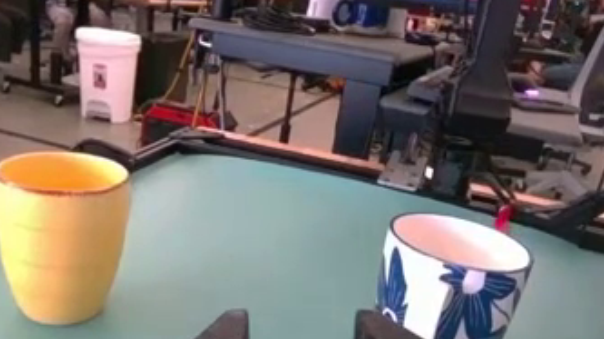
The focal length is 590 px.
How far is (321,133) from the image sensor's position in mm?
3465

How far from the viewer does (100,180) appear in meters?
0.408

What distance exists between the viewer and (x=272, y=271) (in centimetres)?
51.6

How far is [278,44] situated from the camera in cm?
122.7

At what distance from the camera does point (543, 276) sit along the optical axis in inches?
23.90

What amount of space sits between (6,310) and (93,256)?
84 millimetres

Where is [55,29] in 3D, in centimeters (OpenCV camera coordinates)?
(-171.3, -96.5, 404.1)

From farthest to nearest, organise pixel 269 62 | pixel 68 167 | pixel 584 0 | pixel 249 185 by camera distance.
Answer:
pixel 584 0 → pixel 269 62 → pixel 249 185 → pixel 68 167

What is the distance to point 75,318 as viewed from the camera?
38.8 cm

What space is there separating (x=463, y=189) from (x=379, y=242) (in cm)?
18.8

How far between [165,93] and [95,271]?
3.587 m

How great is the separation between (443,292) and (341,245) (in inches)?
10.93

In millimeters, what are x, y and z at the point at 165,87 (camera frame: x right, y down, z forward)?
(-901, -531, 3872)

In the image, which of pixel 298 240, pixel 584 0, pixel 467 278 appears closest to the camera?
pixel 467 278

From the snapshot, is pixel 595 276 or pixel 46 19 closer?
pixel 595 276

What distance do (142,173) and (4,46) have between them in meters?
3.792

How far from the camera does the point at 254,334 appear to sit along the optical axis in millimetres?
417

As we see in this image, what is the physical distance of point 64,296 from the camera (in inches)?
14.78

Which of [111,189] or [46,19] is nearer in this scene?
[111,189]

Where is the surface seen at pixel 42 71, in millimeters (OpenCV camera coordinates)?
(-1898, -715, 4224)

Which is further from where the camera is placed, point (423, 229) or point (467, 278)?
point (423, 229)

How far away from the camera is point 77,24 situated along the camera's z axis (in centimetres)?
409.1

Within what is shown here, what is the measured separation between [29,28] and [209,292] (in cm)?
405.6
